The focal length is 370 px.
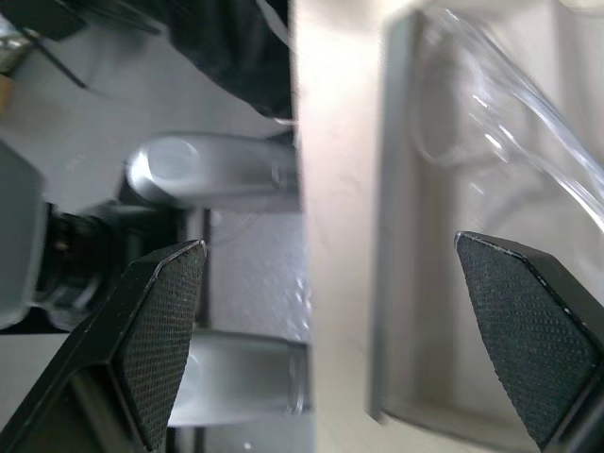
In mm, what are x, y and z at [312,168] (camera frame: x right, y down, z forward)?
(9, -29, 187)

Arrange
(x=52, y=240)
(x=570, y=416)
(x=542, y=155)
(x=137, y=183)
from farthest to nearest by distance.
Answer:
(x=137, y=183) → (x=52, y=240) → (x=542, y=155) → (x=570, y=416)

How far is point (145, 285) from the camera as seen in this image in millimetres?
70

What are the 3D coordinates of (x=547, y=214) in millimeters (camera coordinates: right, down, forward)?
(91, -5, 135)

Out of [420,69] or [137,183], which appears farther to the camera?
[137,183]

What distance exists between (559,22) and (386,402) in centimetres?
16.3

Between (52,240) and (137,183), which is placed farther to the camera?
(137,183)

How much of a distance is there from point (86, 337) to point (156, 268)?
0.060 feet

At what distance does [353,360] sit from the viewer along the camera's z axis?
0.522 feet

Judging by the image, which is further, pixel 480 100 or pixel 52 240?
pixel 52 240

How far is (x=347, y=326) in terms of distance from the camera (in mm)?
163

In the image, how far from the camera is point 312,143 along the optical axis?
0.19m

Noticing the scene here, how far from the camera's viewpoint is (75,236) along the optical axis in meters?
0.31

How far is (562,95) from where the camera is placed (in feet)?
0.46

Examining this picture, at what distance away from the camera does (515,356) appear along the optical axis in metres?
0.07

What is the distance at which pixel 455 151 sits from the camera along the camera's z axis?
0.519 ft

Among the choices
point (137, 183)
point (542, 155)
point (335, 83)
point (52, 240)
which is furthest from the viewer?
point (137, 183)

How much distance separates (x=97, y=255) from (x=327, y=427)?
25.7 cm

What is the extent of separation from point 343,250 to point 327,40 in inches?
4.47

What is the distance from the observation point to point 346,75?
7.44 inches

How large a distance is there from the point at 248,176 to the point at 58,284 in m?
0.25

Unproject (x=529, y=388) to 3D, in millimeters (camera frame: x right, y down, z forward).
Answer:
(44, 30, 69)
